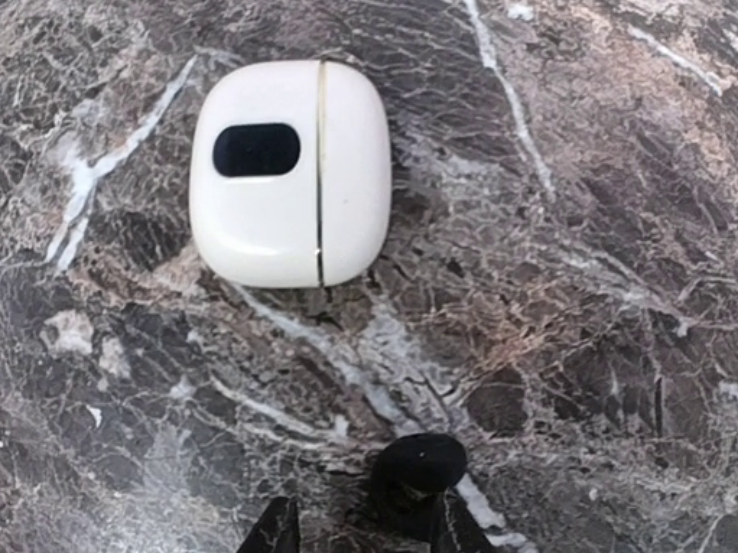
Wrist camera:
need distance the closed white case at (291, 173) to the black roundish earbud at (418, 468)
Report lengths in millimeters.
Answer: approx. 74 mm
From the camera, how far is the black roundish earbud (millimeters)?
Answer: approx. 112 mm
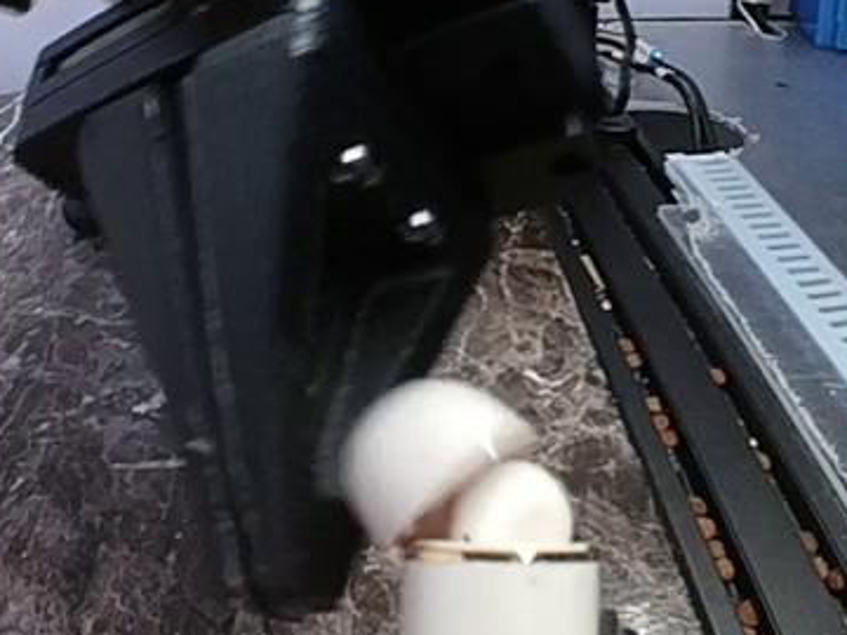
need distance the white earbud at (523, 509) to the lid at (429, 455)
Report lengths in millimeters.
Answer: approx. 12 mm
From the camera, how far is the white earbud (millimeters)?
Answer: approx. 81 mm
